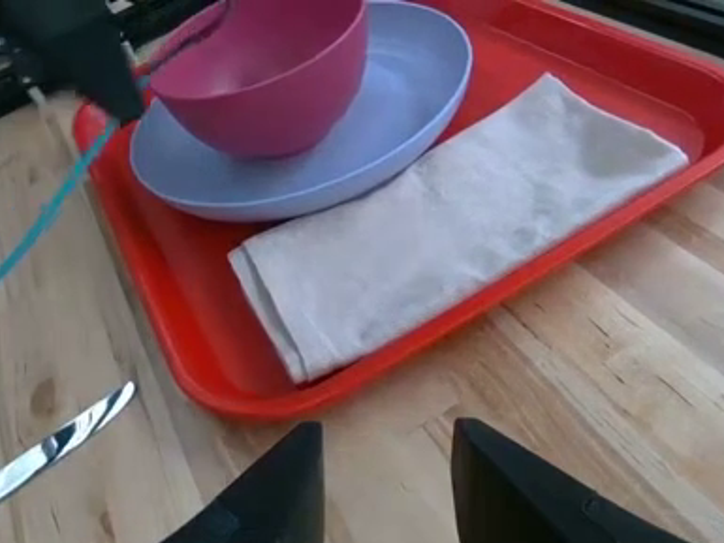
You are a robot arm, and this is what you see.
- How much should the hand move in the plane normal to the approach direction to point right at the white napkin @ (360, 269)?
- 8 mm to the right; 28 mm down
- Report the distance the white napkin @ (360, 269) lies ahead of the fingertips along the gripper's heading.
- 237 mm
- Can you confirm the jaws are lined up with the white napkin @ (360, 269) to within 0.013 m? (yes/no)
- no
